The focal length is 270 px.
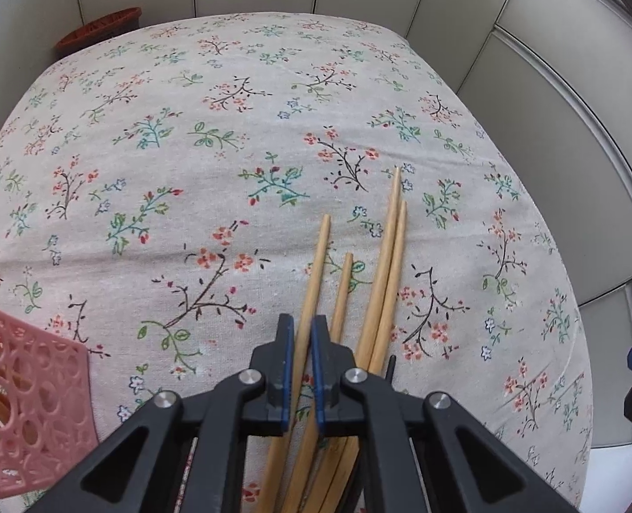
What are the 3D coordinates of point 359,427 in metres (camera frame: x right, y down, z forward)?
(0.013, 0.048, 0.066)

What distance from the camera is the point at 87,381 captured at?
9.1 centimetres

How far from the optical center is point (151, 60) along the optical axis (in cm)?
19.8

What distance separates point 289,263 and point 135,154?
0.132 metres

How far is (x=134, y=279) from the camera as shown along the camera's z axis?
120mm

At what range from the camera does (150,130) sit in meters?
0.159

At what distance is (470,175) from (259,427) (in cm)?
22.7

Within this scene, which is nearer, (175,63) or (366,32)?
(175,63)

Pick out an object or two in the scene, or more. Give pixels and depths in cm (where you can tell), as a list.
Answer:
- pink lattice basket [16, 398]
- floral tablecloth [207, 176]: 15.1 cm

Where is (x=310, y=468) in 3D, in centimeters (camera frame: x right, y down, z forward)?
(-0.1, 9.5, 9.6)

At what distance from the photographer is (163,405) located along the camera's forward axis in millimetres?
59

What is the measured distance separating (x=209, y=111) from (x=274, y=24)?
220mm

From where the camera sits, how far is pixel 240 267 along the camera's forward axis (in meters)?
0.134

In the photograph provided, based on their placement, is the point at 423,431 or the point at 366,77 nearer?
the point at 423,431

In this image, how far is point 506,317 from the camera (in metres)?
0.145

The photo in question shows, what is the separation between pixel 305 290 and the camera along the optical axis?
0.135 m

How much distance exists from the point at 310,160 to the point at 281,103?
0.216ft

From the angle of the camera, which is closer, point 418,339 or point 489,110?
point 418,339
